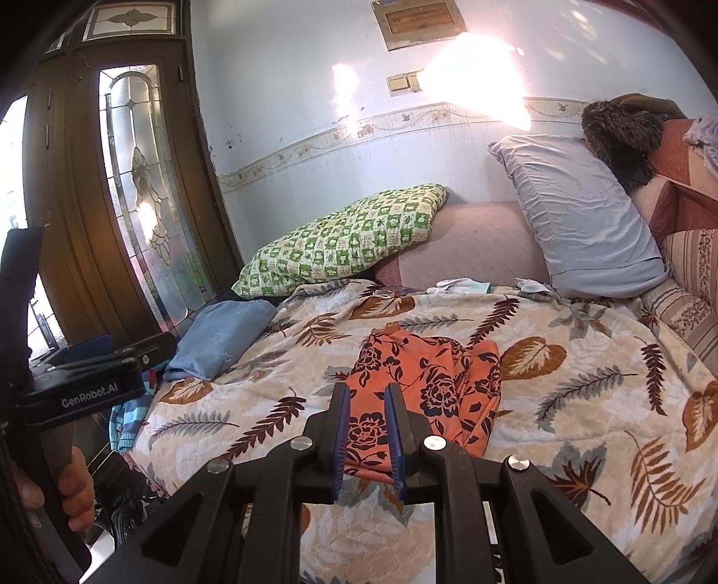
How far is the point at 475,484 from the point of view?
0.206 ft

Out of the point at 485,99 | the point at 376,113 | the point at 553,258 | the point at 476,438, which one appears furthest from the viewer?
the point at 376,113

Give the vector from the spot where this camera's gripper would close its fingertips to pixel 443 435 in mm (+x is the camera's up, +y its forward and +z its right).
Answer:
(-110, 182, 97)

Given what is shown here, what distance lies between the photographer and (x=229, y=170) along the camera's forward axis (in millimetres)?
1204

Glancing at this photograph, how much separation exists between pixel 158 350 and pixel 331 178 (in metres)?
1.094

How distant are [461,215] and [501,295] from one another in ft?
0.939

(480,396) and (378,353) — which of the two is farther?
(378,353)

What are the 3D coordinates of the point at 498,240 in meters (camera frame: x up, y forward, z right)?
(0.209, 0.670, 0.367)

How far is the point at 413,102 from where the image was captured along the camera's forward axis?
2.531 ft

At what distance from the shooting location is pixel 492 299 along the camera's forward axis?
63.7 centimetres

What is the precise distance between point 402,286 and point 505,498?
2.512 feet

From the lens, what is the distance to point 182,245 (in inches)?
41.60

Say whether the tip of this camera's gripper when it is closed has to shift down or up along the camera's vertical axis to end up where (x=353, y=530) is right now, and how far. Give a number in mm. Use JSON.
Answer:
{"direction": "down", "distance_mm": 217}

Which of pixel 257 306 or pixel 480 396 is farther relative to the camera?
pixel 257 306

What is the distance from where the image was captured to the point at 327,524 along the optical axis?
268 millimetres

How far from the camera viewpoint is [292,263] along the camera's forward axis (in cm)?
80.1

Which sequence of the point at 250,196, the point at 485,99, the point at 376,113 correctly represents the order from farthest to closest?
the point at 250,196 → the point at 376,113 → the point at 485,99

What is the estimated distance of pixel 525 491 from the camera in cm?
5.6

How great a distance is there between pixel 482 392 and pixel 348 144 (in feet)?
3.344

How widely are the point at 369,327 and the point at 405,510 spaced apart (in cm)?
44.9

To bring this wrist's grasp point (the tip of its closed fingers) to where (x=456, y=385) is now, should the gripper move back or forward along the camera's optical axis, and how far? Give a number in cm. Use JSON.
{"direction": "forward", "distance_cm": 23.4}

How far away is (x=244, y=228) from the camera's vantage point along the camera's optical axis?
4.427 feet

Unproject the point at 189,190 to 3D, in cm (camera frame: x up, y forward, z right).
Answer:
(60.9, 103.3, -84.5)

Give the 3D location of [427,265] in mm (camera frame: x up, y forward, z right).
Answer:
(145, 760, 180)

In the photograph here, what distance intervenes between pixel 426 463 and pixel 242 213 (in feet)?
5.036

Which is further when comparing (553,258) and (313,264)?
(313,264)

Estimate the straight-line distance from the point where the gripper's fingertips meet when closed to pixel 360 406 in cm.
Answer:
26.6
